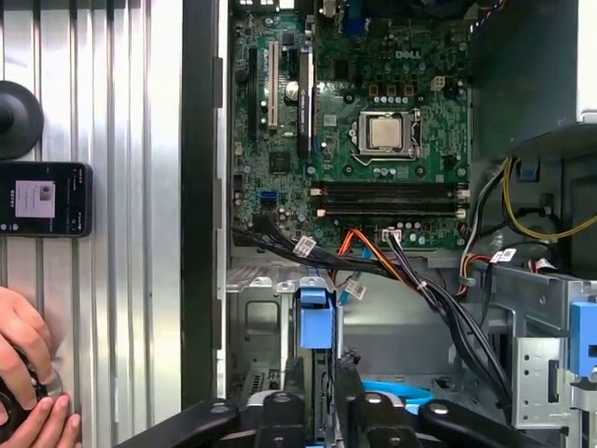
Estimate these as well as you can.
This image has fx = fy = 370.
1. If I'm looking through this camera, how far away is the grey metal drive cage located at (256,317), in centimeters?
39.7 cm
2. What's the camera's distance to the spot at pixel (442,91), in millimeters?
383 mm
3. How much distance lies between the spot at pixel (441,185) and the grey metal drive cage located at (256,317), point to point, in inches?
9.4 in
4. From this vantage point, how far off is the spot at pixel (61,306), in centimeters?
39.9 cm
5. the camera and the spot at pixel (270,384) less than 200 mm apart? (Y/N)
N
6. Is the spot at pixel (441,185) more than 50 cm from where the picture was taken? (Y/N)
N
